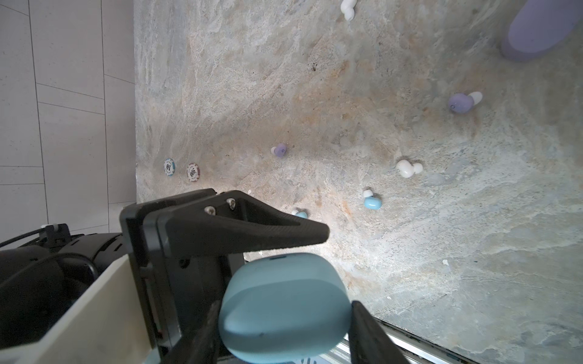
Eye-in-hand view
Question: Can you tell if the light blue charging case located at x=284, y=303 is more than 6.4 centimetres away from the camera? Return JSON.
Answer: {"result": true}

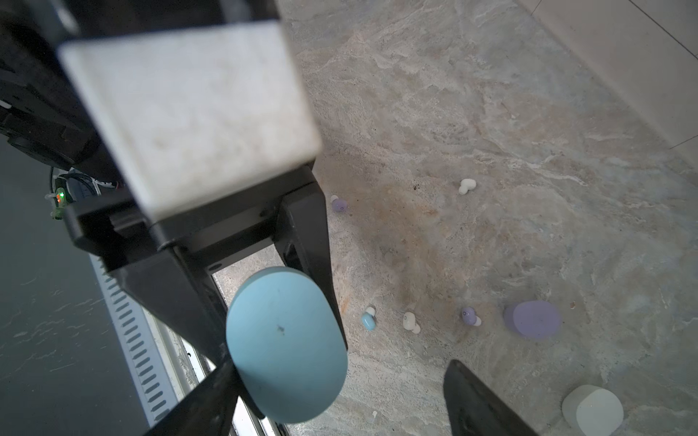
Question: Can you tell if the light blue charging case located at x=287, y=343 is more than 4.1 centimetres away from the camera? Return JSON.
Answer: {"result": true}

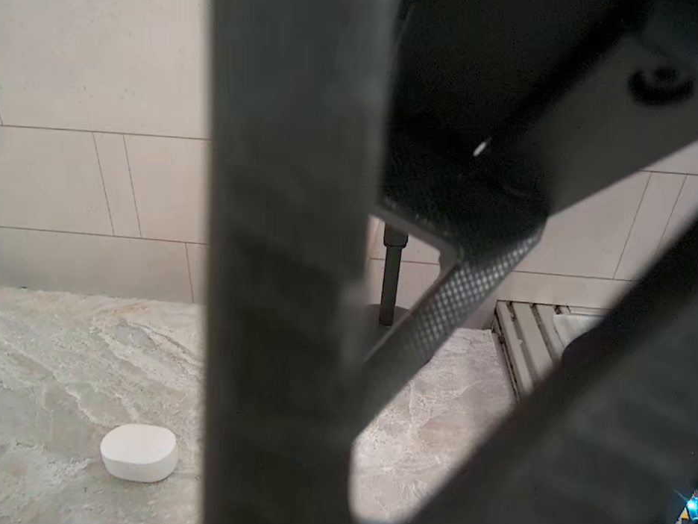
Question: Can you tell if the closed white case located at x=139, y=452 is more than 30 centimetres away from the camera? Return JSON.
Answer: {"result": true}

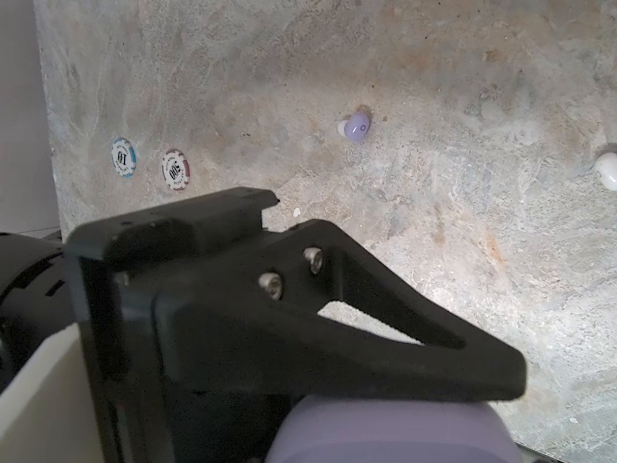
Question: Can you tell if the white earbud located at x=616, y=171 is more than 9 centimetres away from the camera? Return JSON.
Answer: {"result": true}

